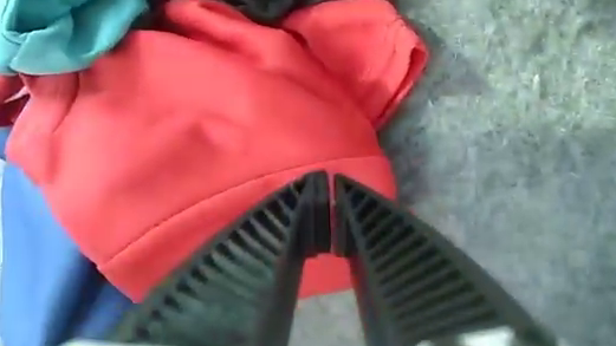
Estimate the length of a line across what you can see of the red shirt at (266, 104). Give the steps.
Real span ≈ 16.5 cm
Edge pixels: (45, 195), (421, 41)
Span in pixels = sqrt((421 - 45)^2 + (195 - 41)^2) = 406 px
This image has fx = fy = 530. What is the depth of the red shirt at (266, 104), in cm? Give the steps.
Depth = focal length * real span / span in pixels = 530 * 16.5 / 406 = 21.5 cm
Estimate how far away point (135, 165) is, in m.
0.20
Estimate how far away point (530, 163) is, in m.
0.26
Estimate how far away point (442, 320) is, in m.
0.08
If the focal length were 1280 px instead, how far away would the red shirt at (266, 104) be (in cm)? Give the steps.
Depth = focal length * real span / span in pixels = 1280 * 16.5 / 406 = 52.0 cm
